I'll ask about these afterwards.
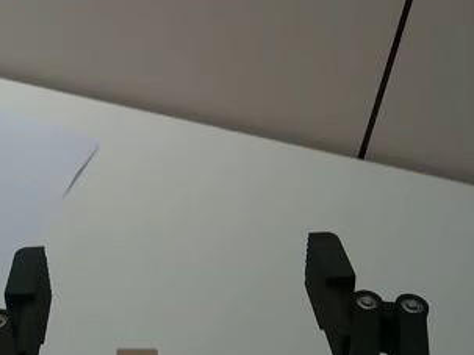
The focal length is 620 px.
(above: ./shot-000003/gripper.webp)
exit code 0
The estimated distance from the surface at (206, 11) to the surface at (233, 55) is 4 centimetres.
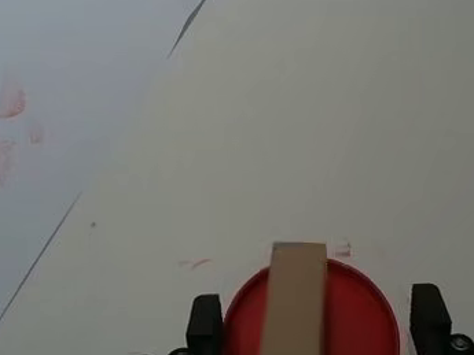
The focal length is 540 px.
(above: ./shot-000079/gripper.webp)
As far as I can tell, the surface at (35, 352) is 21 centimetres from the camera.
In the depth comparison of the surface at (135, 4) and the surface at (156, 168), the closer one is the surface at (156, 168).
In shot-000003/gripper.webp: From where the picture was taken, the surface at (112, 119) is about 48 centimetres away.
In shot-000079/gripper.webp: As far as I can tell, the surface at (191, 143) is 27 centimetres from the camera.
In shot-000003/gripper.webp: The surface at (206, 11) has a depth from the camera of 46 centimetres.
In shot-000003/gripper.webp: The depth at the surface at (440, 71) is 47 centimetres.
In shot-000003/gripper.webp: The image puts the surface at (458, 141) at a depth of 49 centimetres.
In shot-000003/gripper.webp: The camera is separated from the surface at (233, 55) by 48 centimetres.
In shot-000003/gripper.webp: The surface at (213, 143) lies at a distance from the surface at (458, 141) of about 19 centimetres.
